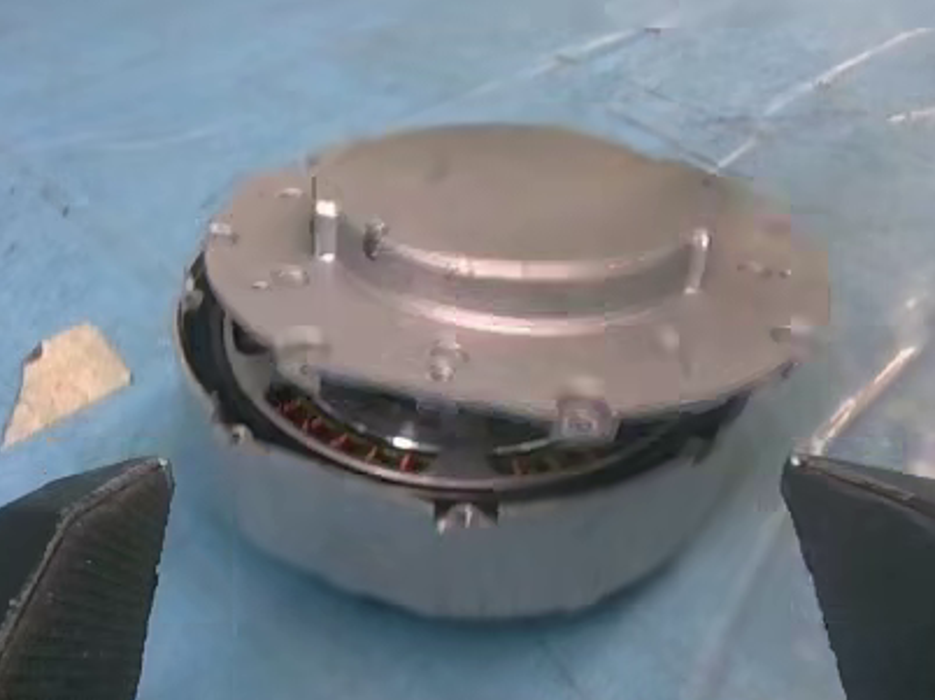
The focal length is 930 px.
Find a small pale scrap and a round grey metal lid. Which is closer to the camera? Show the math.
Small pale scrap: at (73, 368), depth ~ 18.8 cm
Round grey metal lid: at (559, 275), depth ~ 12.1 cm
Depths: 12.1 < 18.8
Closer: round grey metal lid
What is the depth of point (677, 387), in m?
0.12
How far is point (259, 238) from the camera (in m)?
0.14
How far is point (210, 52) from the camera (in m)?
0.30
